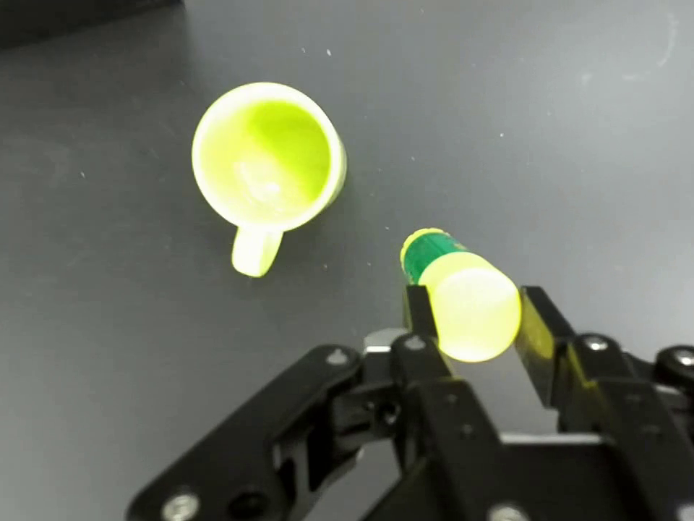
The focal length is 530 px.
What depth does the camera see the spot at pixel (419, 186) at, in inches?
16.1 inches
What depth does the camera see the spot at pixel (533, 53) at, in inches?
15.3 inches
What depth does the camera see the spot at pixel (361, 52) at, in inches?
15.6 inches
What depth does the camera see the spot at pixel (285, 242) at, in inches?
16.7 inches
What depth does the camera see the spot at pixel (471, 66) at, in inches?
15.5 inches
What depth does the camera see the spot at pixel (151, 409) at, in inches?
17.8 inches
